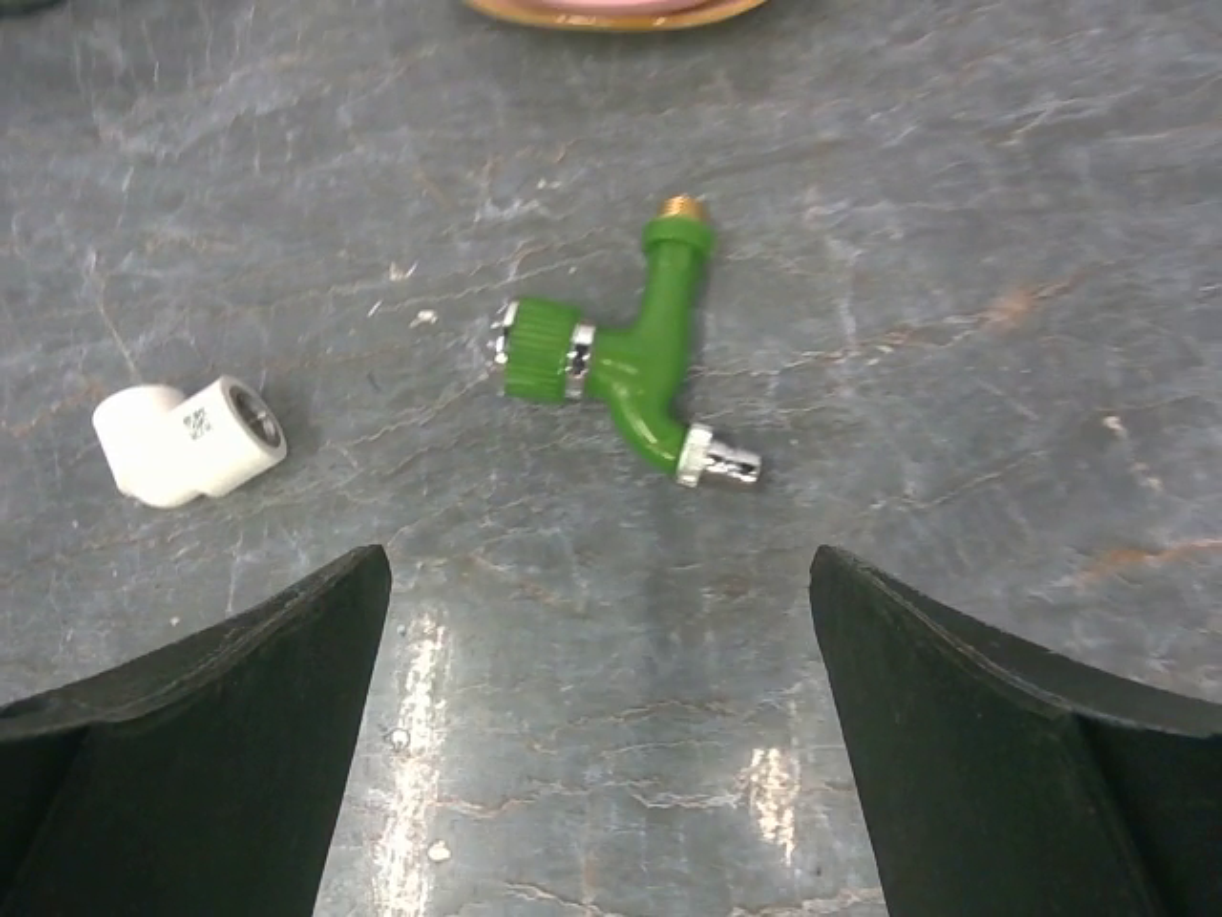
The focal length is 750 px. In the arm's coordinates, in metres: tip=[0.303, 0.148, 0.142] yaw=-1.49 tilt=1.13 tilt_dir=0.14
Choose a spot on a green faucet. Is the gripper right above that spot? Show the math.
Green faucet: at (554, 354)
Where the gripper would land: (643, 607)
Gap right in the image ≈ -0.026 m
Gap up in the image ≈ 0.084 m
Image right, in the arm's axes = (cos(yaw), sin(yaw)) = (cos(-1.49), sin(-1.49)) = (0.081, -0.997)
Image up, in the arm's axes = (-sin(yaw), cos(yaw)) = (0.997, 0.081)
Move = gap right × image right + gap up × image up = -0.026 × (0.081, -0.997) + 0.084 × (0.997, 0.081) = (0.082, 0.033) m
New position = tip + move = (0.303, 0.148) + (0.082, 0.033) = (0.385, 0.181) m
Length of the move = √(0.082² + 0.033²) = 0.088 m
Lined up (within 0.02 m)? 0.088 ≥ 0.02, so no
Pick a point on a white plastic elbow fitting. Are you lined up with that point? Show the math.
White plastic elbow fitting: at (176, 447)
Where the gripper would land: (643, 607)
Gap right in the image ≈ -0.165 m
Gap up in the image ≈ 0.056 m
Image right, in the arm's axes = (cos(yaw), sin(yaw)) = (cos(-1.49), sin(-1.49)) = (0.081, -0.997)
Image up, in the arm's axes = (-sin(yaw), cos(yaw)) = (0.997, 0.081)
Move = gap right × image right + gap up × image up = -0.165 × (0.081, -0.997) + 0.056 × (0.997, 0.081) = (0.042, 0.169) m
New position = tip + move = (0.303, 0.148) + (0.042, 0.169) = (0.345, 0.317) m
Length of the move = √(0.042² + 0.169²) = 0.174 m
Lined up (within 0.02 m)? 0.174 ≥ 0.02, so no
